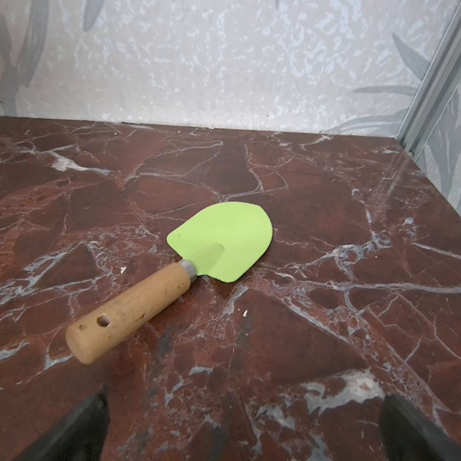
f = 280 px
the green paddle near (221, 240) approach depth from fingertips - 6 inches
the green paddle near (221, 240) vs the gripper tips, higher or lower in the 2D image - higher
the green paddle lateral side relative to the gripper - left
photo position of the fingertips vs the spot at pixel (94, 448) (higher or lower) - higher
